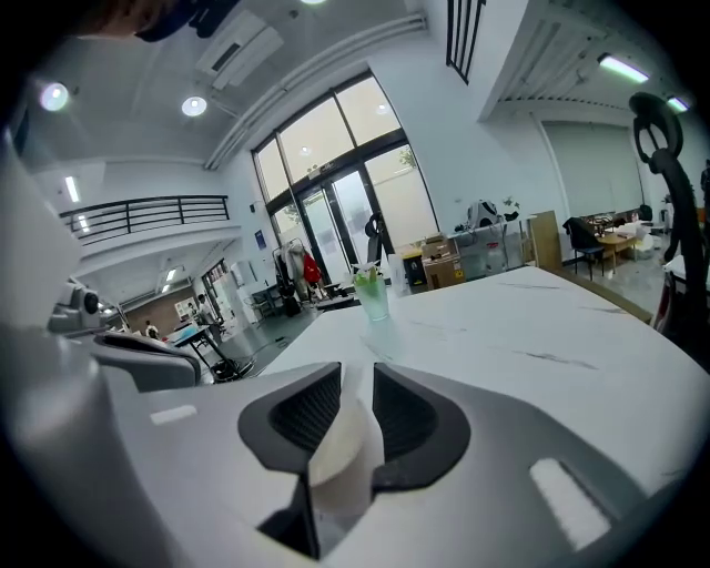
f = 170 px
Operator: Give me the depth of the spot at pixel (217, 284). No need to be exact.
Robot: About 4.7 m
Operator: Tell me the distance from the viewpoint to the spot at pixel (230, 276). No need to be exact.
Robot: About 4.2 m
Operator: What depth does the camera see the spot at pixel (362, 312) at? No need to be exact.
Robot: About 0.5 m
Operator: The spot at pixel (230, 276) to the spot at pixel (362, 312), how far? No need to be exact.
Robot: About 5.2 m
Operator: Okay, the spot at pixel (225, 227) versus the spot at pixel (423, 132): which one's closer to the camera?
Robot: The spot at pixel (423, 132)
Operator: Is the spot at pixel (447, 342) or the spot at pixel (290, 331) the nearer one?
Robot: The spot at pixel (447, 342)
